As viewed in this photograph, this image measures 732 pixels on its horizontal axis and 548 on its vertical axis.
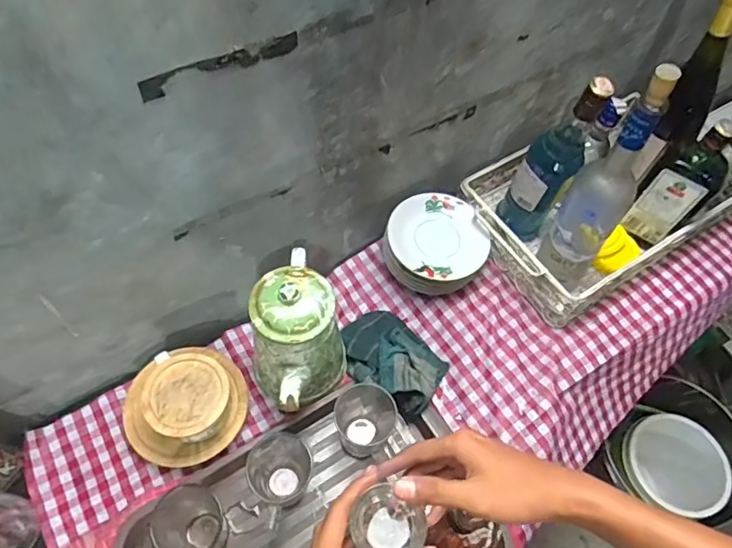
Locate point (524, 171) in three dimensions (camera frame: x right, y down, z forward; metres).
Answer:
(0.224, -0.145, 0.754)

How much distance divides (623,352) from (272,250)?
53.2 centimetres

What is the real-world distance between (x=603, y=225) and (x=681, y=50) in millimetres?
528

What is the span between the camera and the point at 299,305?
23.19 inches

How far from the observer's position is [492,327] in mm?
783

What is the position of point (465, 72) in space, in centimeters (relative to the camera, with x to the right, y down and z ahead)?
(12.5, -25.4, 67.1)

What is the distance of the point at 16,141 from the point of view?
415mm

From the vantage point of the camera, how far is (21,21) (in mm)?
356

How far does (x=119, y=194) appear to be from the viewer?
51.2cm

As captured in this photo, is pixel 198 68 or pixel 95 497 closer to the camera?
pixel 198 68

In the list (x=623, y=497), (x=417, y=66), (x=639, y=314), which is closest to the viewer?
(x=623, y=497)

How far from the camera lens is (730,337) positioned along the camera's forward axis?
122.1 centimetres

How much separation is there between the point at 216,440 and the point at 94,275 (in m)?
0.260

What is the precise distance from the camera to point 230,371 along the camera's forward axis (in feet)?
2.360

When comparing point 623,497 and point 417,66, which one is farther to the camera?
point 417,66

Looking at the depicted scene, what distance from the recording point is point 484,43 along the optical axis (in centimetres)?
64.9

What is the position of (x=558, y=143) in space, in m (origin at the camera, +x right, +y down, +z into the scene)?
(0.254, -0.172, 0.702)

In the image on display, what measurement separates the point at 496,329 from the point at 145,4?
1.958ft

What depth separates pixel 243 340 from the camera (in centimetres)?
78.1

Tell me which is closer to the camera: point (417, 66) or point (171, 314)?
point (417, 66)

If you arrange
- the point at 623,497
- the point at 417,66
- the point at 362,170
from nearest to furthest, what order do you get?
the point at 623,497, the point at 417,66, the point at 362,170

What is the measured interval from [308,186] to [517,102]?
1.192 feet

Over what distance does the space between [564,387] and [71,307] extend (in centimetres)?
63.7
